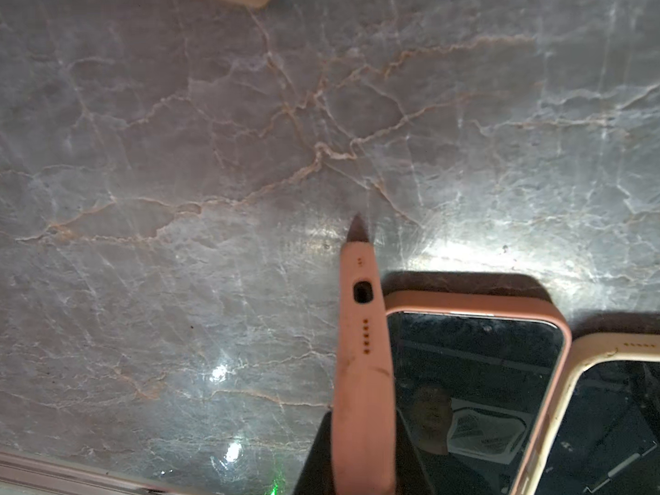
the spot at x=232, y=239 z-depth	0.132 m
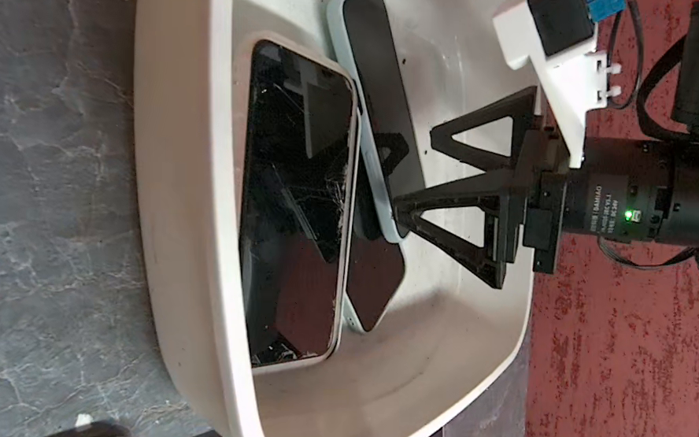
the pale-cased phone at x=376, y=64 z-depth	0.366 m
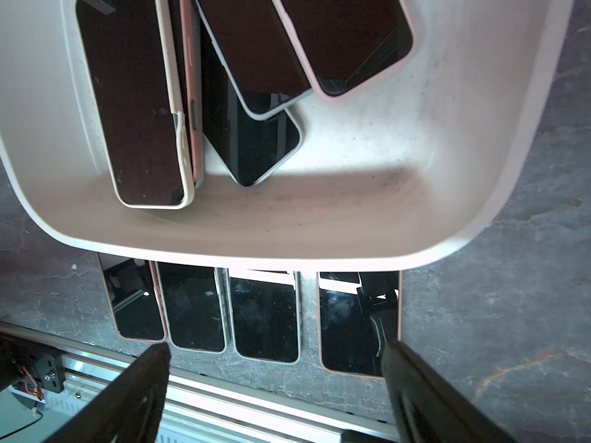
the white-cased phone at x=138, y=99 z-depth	0.179 m
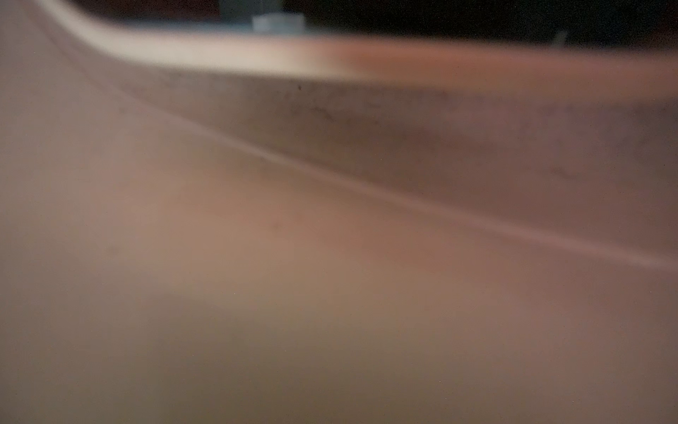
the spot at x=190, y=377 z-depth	0.069 m
